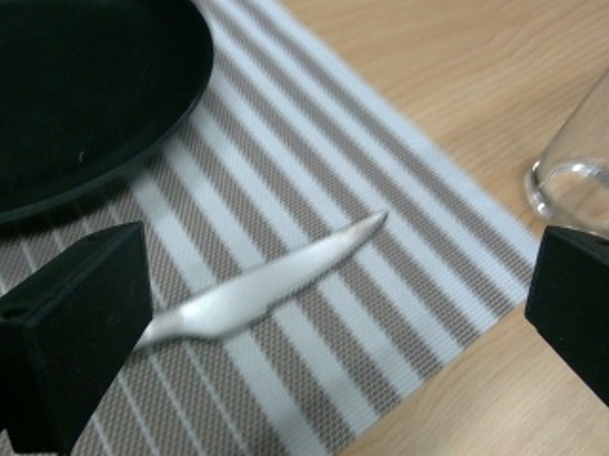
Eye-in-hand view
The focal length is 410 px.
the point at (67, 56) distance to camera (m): 0.235
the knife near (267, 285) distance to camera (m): 0.174
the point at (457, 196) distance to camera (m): 0.213
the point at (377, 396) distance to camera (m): 0.157
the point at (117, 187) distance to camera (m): 0.198
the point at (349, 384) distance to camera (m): 0.159
